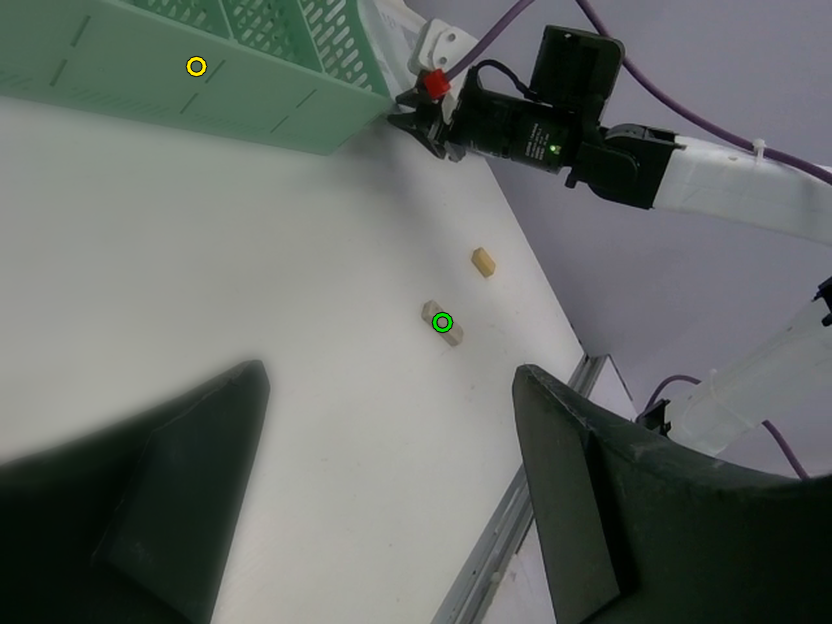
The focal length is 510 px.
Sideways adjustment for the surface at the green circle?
Right by 4.1 centimeters.
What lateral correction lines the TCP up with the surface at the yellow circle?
Left by 12.8 centimeters.
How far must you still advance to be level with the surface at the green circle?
24.7 centimeters.
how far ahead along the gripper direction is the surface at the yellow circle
24.1 centimeters.
